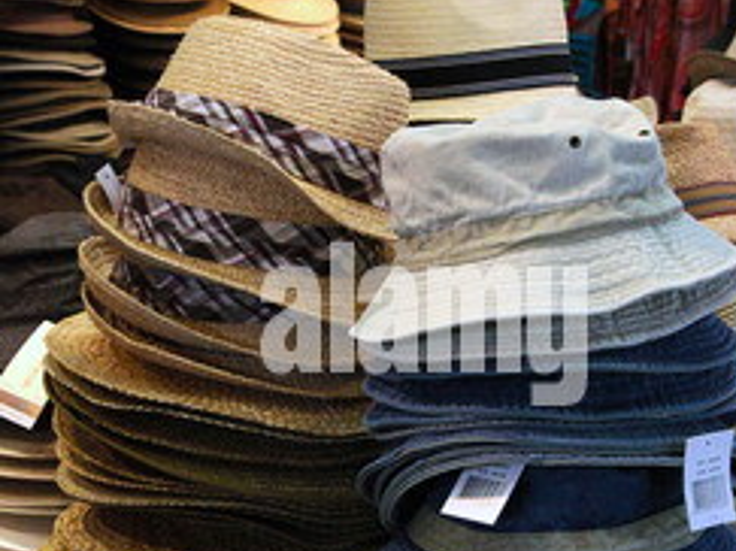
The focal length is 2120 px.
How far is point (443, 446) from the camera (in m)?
1.549
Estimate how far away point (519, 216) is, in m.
1.536
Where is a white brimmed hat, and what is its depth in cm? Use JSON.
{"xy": [543, 228], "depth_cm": 153.1}
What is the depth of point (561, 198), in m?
1.530
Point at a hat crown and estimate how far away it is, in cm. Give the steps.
Position in the image: (522, 164)
Endpoints: (386, 186), (658, 143)
Span in pixels = sqrt((658 - 386)^2 + (186 - 143)^2) = 275 px
Actual span ≈ 20.0 cm
Distance = focal length * actual span / span in pixels = 2120 * 20.0 / 275 = 154.2 cm
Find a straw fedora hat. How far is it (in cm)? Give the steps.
Position in the image: (292, 116)
Endpoints: (113, 104), (383, 143)
Span in pixels = sqrt((383 - 113)^2 + (143 - 104)^2) = 273 px
Actual span ≈ 22.2 cm
Distance = focal length * actual span / span in pixels = 2120 * 22.2 / 273 = 172.4 cm
